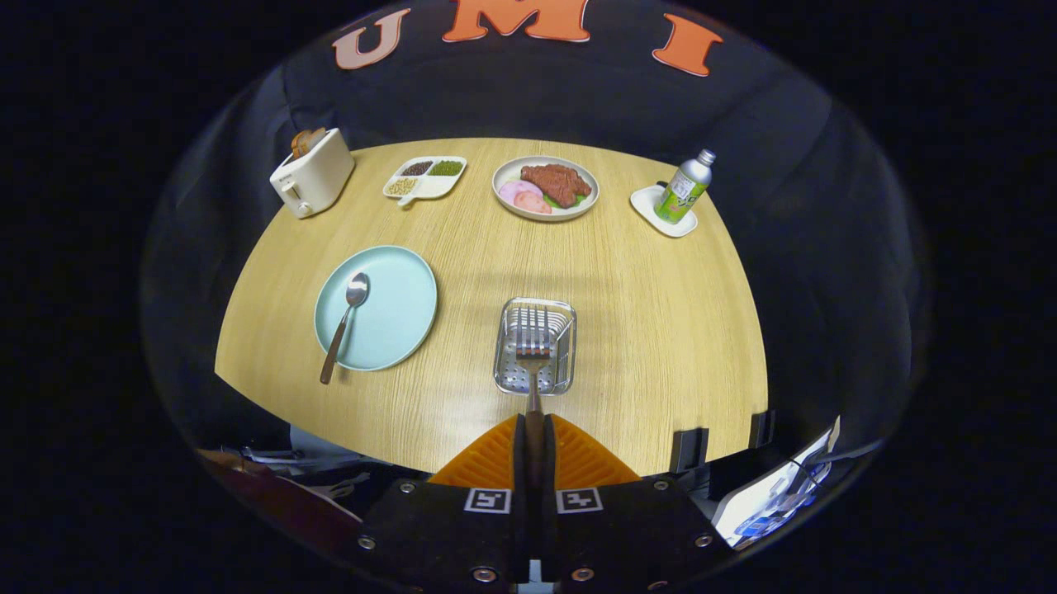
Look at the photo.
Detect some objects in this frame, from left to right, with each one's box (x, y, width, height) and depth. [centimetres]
- light blue plate: [314, 246, 123, 125], 34.2 cm
- metal spoon: [320, 272, 49, 112], 34.6 cm
- white divided dish: [382, 156, 85, 50], 44.5 cm
- plate of food: [492, 156, 108, 66], 45.3 cm
- white divided dish: [492, 156, 108, 66], 47.2 cm
- white divided dish: [630, 185, 68, 53], 47.6 cm
- green bottle: [655, 150, 60, 74], 33.4 cm

